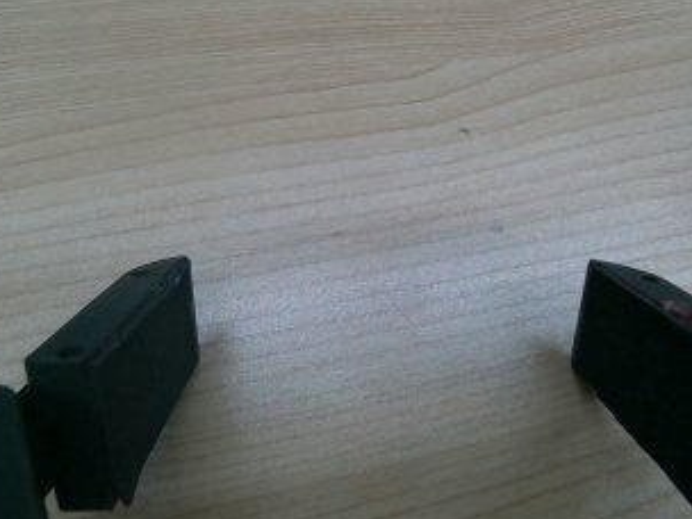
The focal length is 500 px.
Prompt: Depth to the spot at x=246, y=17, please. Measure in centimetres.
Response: 15.4 centimeters

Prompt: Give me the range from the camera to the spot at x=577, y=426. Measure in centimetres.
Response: 9.8 centimeters

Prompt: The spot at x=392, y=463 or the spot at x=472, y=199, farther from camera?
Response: the spot at x=472, y=199

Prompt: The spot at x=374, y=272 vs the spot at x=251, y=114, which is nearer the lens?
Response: the spot at x=374, y=272

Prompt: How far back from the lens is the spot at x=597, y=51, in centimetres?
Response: 14.9 centimeters

